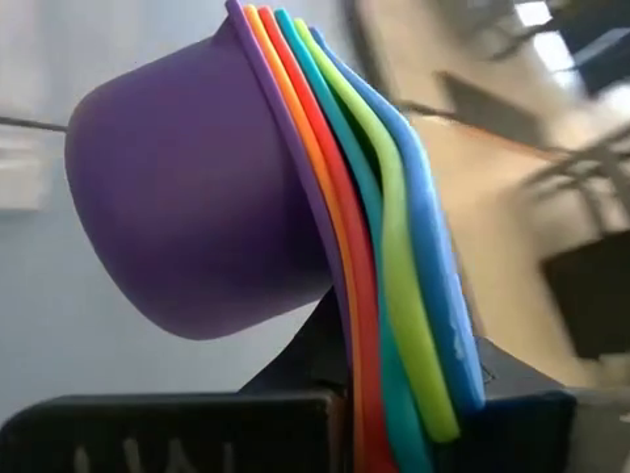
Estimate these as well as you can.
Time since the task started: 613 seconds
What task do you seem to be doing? I seem to be picking up or moving a nested stack of colourful cups.
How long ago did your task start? 613 seconds ago
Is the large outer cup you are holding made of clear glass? No, the outer cup is opaque and looks like plastic.
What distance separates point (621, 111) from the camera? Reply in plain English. The z-distance from the camera to point (621, 111) is 3.96 m.
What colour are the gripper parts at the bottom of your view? Black
